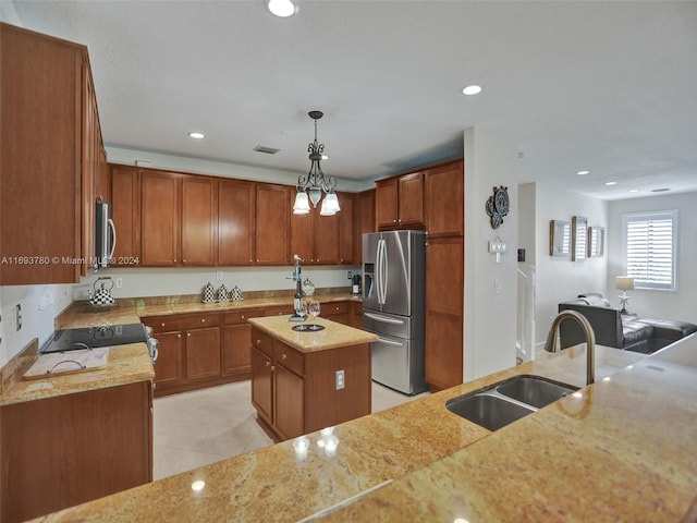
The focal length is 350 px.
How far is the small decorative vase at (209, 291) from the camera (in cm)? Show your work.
Opposite edges: (208, 281), (208, 303)
Real size ≈ 27.1 cm
Apparent size = 303 - 281 = 22 px
Distance = focal length × real size / apparent size = 350 × 27.1 / 22 = 431.1 cm
